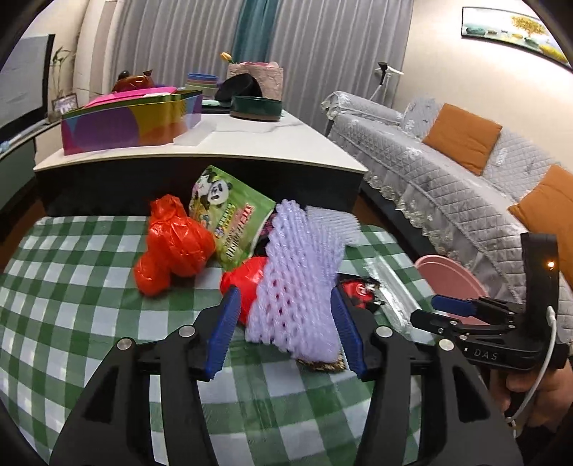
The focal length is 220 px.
- the spot at pixel (285, 296) further than 5 in from cam
Answer yes or no.
- yes
- What distance separates the spot at pixel (343, 182) from the camera? Answer in inches.
- 12.8 in.
- Please determine how far apart the spot at pixel (241, 352) and the spot at pixel (176, 225) are. Answer in inches.
- Approximately 5.1 in.
- checking depth order, the spot at pixel (98, 231) or the spot at pixel (241, 352) nearer the camera?
- The spot at pixel (241, 352), by the look of it.
